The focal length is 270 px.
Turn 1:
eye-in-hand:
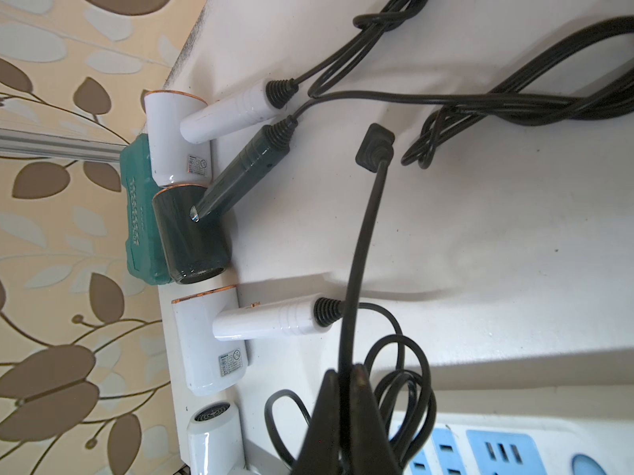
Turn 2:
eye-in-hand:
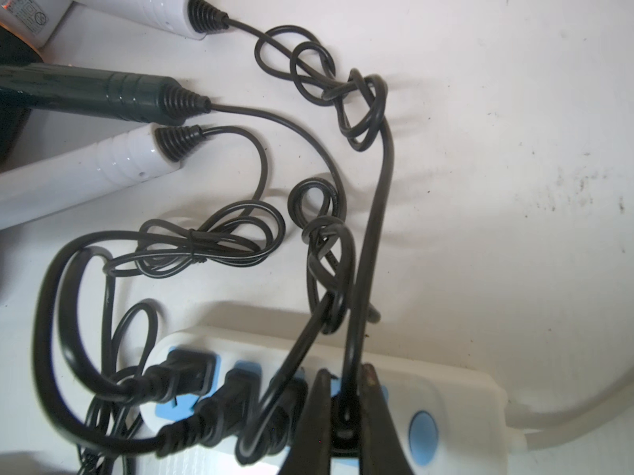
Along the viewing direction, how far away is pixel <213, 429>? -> 4.9 inches
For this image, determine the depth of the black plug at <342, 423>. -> 3.4 inches
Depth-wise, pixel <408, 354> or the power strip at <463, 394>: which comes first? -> the power strip at <463, 394>
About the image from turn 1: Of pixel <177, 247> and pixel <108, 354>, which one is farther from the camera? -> pixel <108, 354>
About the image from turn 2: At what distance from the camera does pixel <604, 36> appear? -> 6.6 inches
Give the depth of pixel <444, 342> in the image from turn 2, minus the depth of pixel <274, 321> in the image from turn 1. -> -4.2 inches
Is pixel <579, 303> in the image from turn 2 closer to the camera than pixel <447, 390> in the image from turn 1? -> yes
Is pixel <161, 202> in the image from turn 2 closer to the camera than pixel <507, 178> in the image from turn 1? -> no
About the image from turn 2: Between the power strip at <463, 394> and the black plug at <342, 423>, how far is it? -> 2.9 inches
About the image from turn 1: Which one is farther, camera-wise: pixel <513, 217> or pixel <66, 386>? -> pixel <66, 386>
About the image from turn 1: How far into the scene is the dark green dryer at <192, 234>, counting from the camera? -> 13.7 inches
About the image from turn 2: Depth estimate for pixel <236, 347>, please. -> 6.1 inches
